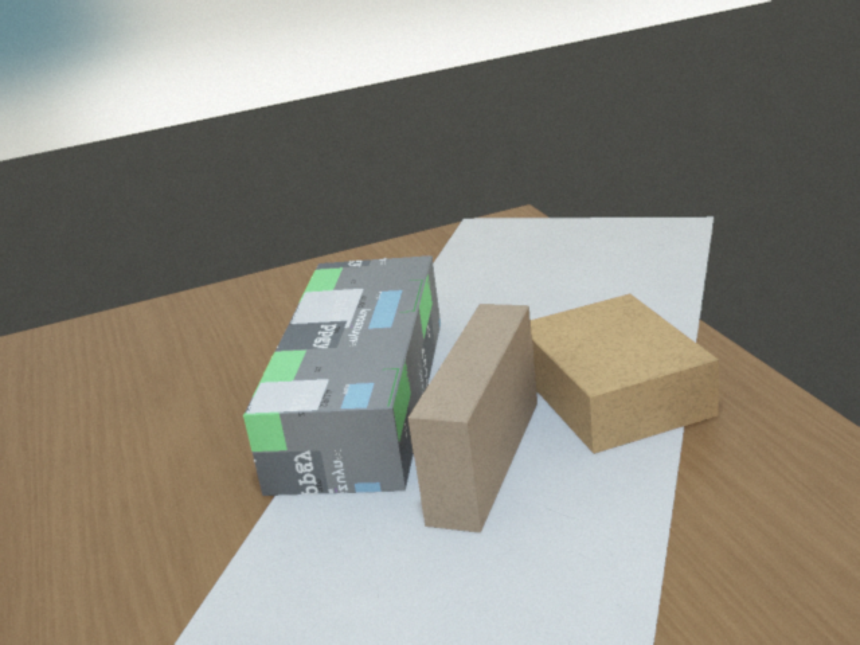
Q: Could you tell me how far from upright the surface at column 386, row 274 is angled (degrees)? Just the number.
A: 90
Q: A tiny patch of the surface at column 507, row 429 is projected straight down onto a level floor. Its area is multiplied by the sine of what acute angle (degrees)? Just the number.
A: 0
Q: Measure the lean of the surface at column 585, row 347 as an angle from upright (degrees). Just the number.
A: 90
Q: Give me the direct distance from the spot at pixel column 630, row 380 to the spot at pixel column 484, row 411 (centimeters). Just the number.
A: 8.9
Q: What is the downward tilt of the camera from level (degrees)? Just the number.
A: 27
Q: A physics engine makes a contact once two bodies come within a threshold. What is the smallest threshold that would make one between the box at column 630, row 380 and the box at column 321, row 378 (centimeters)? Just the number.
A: 5.6
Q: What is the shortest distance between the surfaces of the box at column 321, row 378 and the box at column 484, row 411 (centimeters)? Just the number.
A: 1.9
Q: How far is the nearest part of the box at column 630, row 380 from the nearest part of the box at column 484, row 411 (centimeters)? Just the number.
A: 0.5
